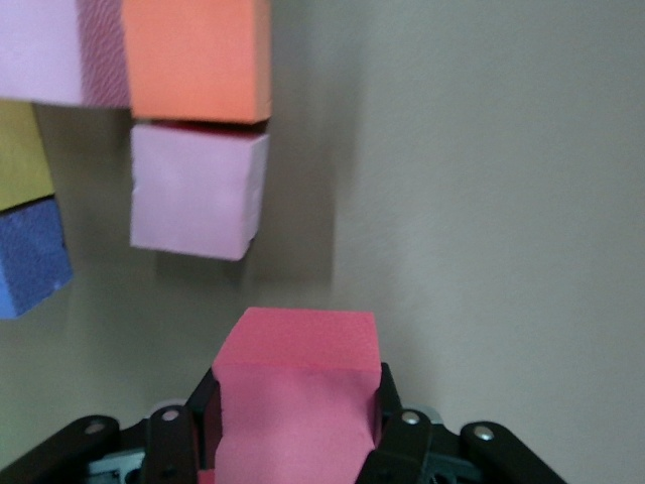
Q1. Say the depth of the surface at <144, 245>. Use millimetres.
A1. approx. 203mm

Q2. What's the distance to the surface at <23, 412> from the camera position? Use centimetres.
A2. approx. 31.0cm

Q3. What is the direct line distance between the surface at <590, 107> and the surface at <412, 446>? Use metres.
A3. approx. 0.241m

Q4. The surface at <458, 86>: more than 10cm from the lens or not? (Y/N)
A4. Y

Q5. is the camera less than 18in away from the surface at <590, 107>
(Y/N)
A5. Y

